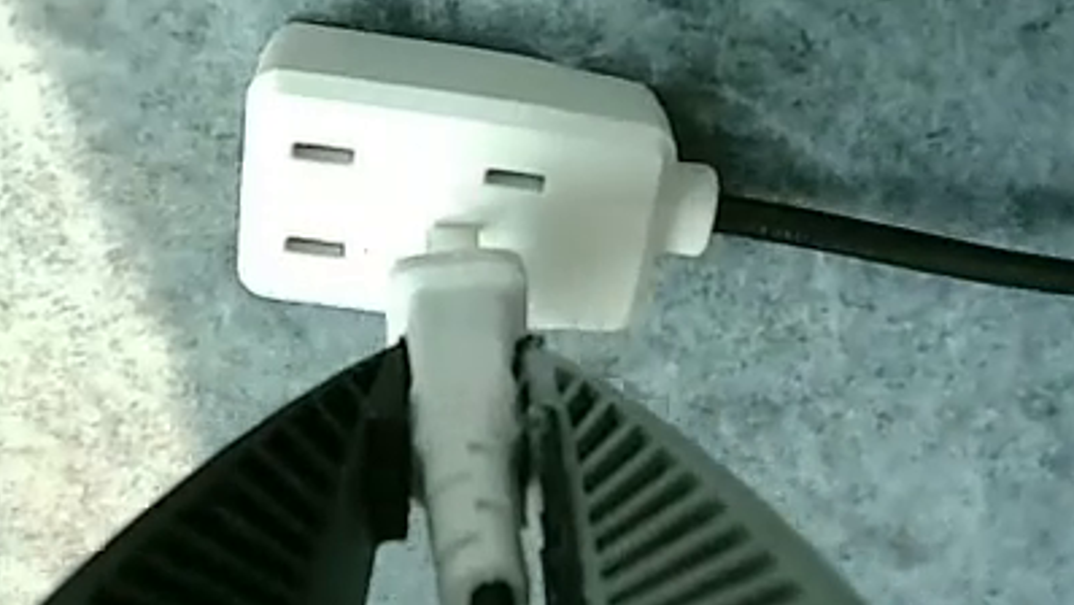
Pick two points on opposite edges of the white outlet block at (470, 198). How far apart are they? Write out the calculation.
Real size ≈ 5.7 cm
Opposite edges: (241, 166), (709, 233)
Size in the image = √((709 − 241)² + (233 − 166)²) = 473 px
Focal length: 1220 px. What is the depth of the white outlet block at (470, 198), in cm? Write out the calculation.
Distance = focal length × real size ÷ size in the image = 1220 × 5.7 ÷ 473 = 14.7 cm
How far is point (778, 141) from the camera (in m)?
0.155
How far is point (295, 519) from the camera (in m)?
0.101
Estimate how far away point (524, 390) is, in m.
0.123
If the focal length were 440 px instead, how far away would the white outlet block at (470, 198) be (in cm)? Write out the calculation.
Distance = focal length × real size ÷ size in the image = 440 × 5.7 ÷ 473 = 5.3 cm
